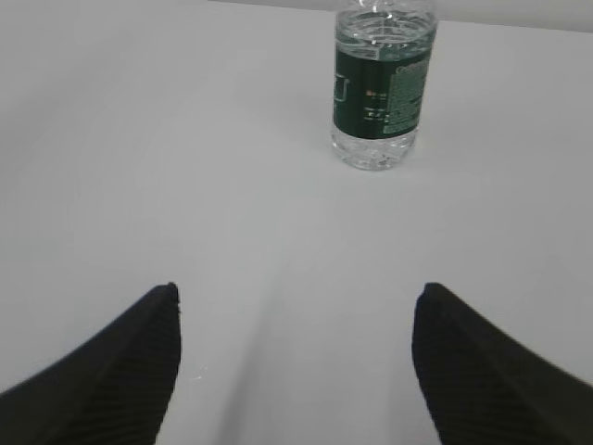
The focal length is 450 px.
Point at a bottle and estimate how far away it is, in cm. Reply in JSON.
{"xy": [379, 87], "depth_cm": 27.0}
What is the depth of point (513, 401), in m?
0.073
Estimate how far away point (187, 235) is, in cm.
27.1
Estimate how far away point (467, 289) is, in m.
0.238
